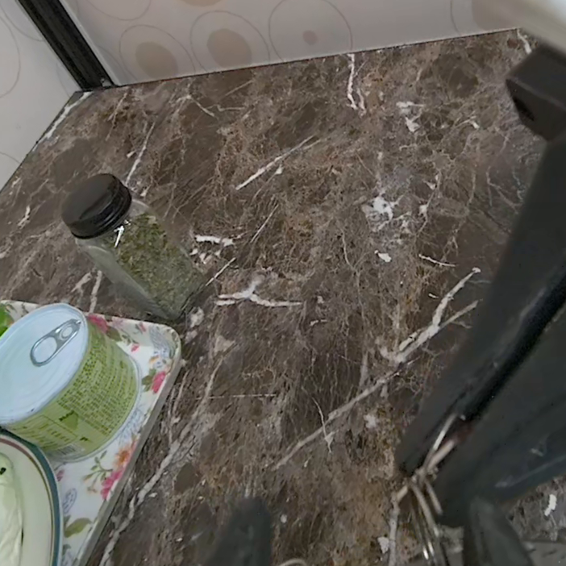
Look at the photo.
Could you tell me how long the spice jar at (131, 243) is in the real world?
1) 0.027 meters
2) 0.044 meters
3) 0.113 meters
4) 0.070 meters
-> 3) 0.113 meters
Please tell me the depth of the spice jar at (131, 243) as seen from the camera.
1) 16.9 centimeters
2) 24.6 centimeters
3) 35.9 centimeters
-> 3) 35.9 centimeters
